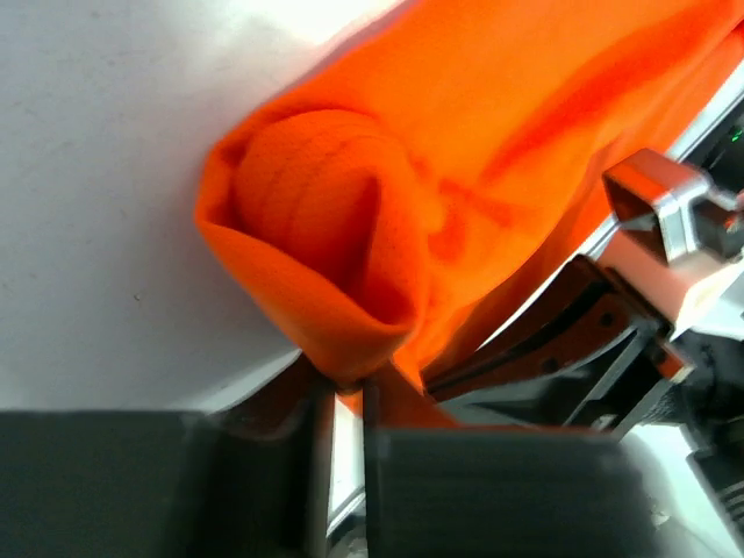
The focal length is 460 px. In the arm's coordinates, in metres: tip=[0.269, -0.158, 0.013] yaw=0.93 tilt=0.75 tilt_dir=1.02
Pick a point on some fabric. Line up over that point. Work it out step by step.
Fabric: at (393, 202)
Spot straight below the gripper: (336, 321)
Error right in the image: about 0.000 m
Error up in the image: about 0.062 m
Image right, in the arm's axes = (cos(yaw), sin(yaw)) = (cos(0.93), sin(0.93)) = (0.598, 0.802)
Image up, in the arm's axes = (-sin(yaw), cos(yaw)) = (-0.802, 0.598)
Move = error right * image right + error up * image up = 0.000 * (0.598, 0.802) + 0.062 * (-0.802, 0.598) = (-0.050, 0.037) m
Target = tip + move = (0.269, -0.158) + (-0.050, 0.037) = (0.219, -0.121) m
Length of the move = sqrt((-0.050)^2 + 0.037^2) = 0.062 m
Lined up before moving (within 0.02 m)? 0.062 >= 0.02, so no
